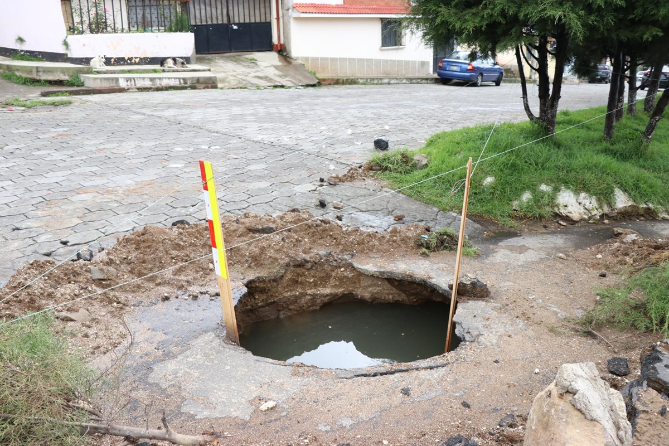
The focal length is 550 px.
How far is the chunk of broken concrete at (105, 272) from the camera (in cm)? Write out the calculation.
Edges: (90, 272), (116, 272)
True size ≈ 22.5 cm
Apparent size = 116 − 90 = 26 px
Distance = focal length × true size / apparent size = 550 × 22.5 / 26 = 476.0 cm
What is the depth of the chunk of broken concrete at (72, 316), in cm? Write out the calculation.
Edges: (56, 317), (89, 313)
True size ≈ 24.8 cm
Apparent size = √((89 − 56)² + (317 − 313)²) = 33 px
Distance = focal length × true size / apparent size = 550 × 24.8 / 33 = 413.3 cm
